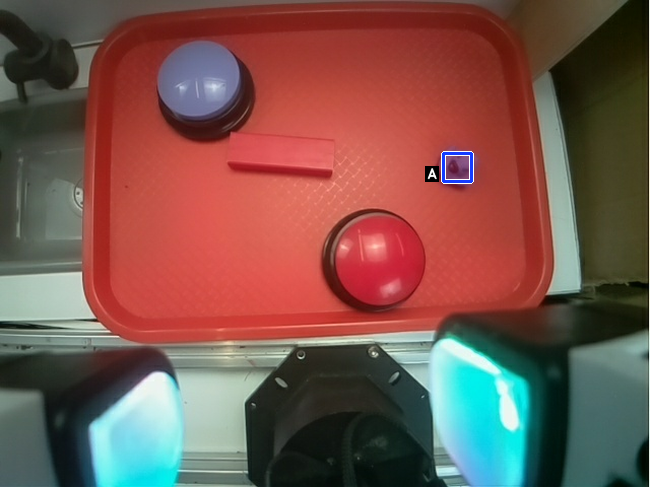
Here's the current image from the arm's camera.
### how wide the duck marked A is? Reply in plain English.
1.3 in or so.

